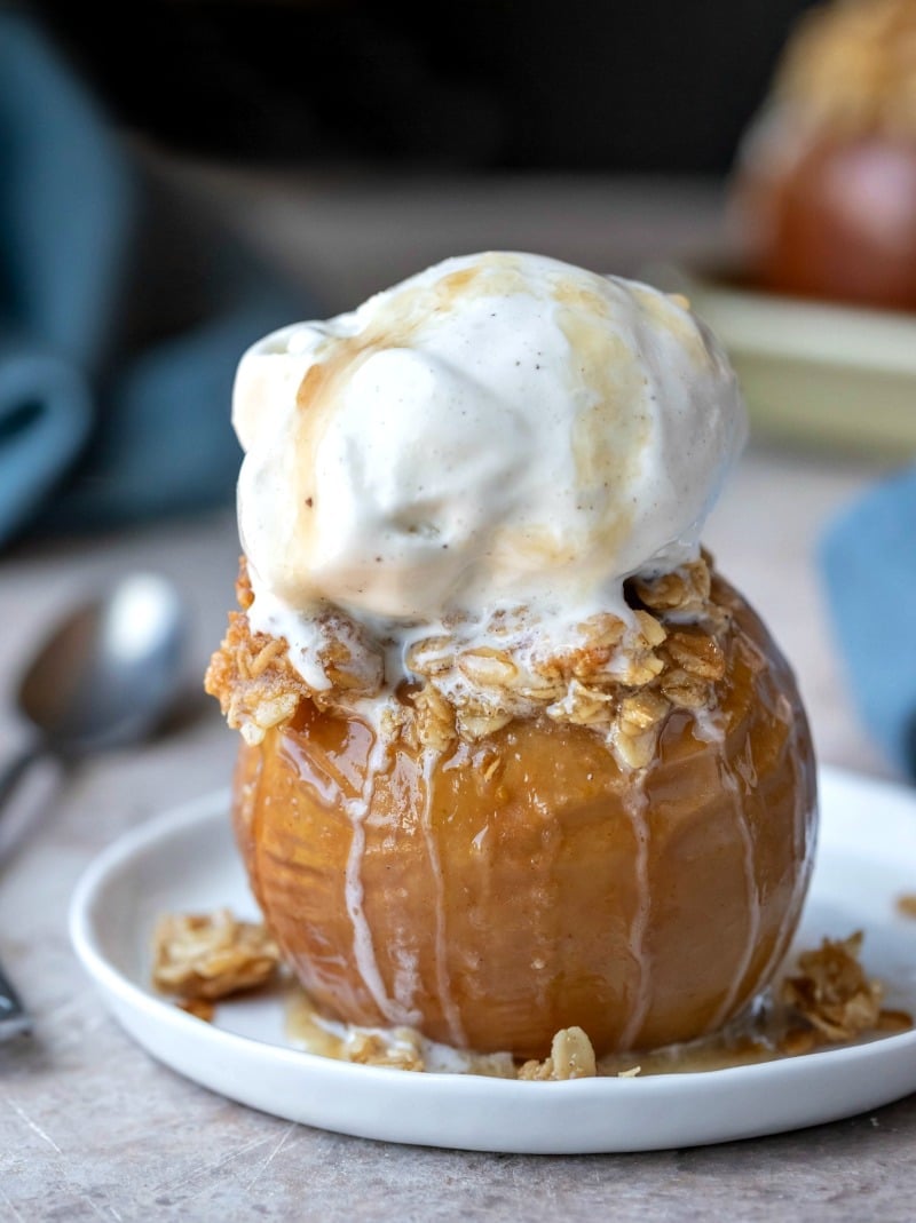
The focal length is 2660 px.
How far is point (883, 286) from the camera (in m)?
0.704
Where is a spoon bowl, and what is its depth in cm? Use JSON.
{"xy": [107, 669], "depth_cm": 52.2}
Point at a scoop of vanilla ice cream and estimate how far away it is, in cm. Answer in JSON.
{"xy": [482, 443], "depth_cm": 32.8}
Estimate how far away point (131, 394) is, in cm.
66.6
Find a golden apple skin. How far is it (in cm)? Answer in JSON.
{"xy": [542, 867], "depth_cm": 33.7}
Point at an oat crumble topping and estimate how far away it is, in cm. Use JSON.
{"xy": [498, 670], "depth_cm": 33.4}
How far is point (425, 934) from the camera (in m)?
0.343
